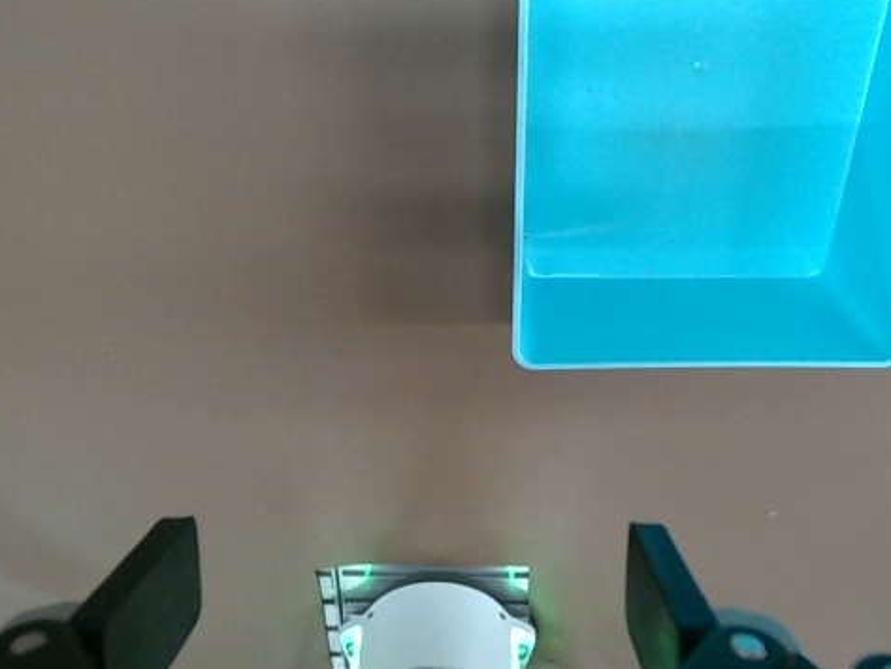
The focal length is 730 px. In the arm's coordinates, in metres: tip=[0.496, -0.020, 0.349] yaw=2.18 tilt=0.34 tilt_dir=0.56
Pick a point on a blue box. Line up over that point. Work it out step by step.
Blue box: at (771, 8)
Going straight down, the gripper lands at: (452, 133)
Error right in the picture ≈ 0.197 m
Error up in the picture ≈ 0.077 m
Picture right, in the arm's axes = (cos(yaw), sin(yaw)) = (cos(2.18), sin(2.18)) = (-0.572, 0.820)
Picture up, in the arm's axes = (-sin(yaw), cos(yaw)) = (-0.820, -0.572)
Move = error right × picture right + error up × picture up = 0.197 × (-0.572, 0.820) + 0.077 × (-0.820, -0.572) = (-0.176, 0.117) m
Goal = tip + move = (0.496, -0.020) + (-0.176, 0.117) = (0.320, 0.097) m
Length of the move = √((-0.176)² + 0.117²) = 0.211 m
Lined up before moving (within 0.02 m)? 0.211 ≥ 0.02, so no
